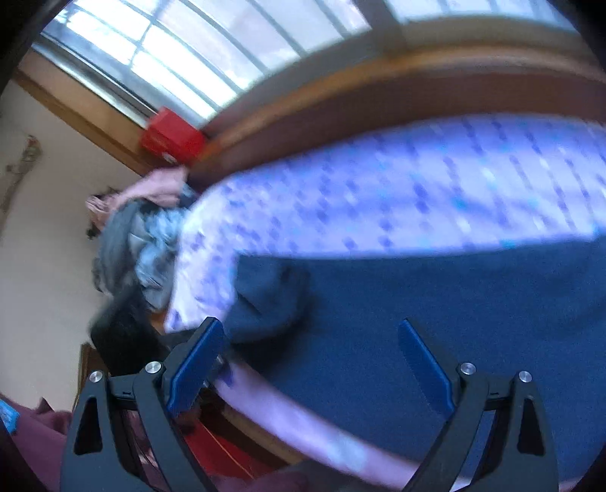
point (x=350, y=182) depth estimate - 11.5 inches
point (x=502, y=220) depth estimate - 6.3 inches
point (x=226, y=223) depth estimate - 17.0 inches
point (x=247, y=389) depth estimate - 10.2 inches
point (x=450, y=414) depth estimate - 2.0 inches
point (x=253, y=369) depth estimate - 10.4 inches
